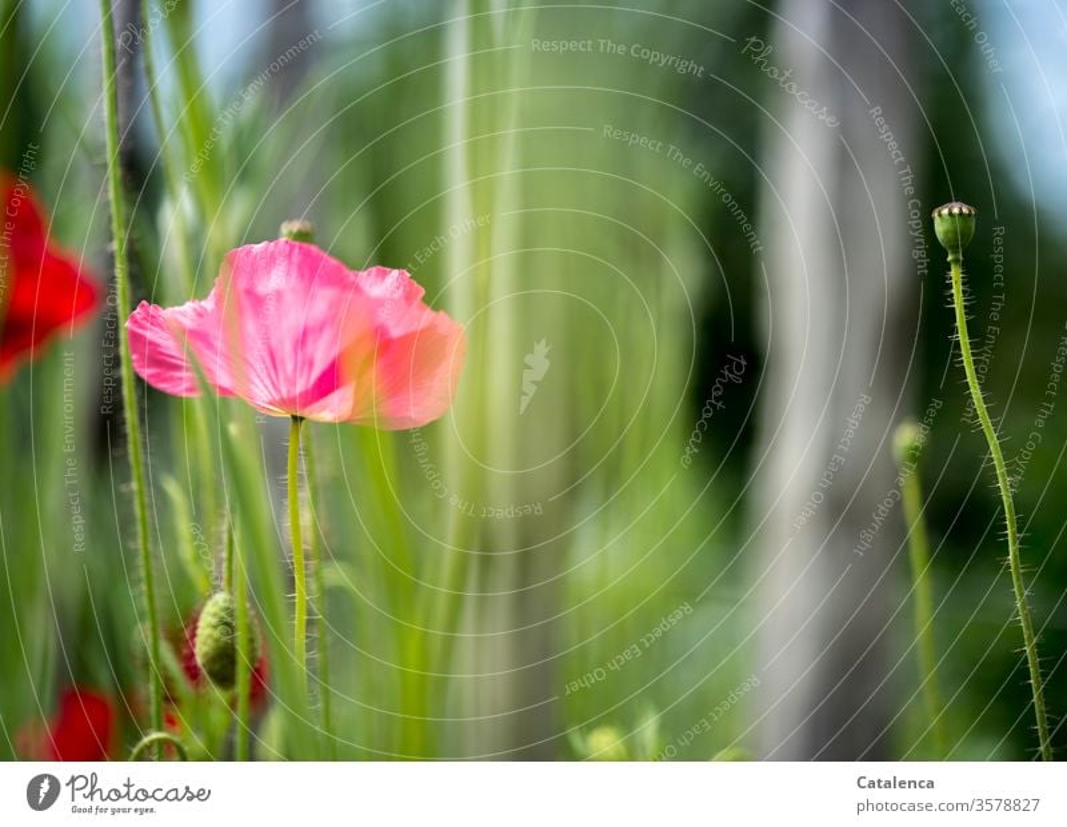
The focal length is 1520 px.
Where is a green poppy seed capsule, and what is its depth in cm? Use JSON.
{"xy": [220, 640], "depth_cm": 32.8}
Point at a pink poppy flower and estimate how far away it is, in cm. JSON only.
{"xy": [306, 340], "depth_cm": 31.5}
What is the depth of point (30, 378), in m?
0.354
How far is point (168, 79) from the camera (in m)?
0.352
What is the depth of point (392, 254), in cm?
35.0
